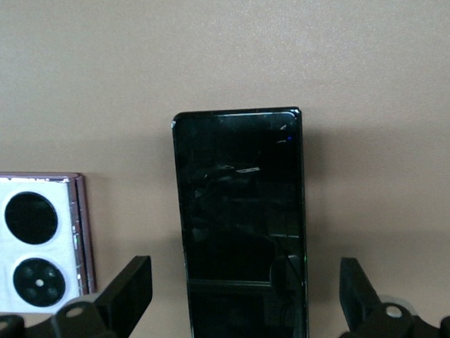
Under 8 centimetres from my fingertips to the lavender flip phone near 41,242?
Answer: No.
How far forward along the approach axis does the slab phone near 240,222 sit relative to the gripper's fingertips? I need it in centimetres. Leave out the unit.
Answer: 1.2
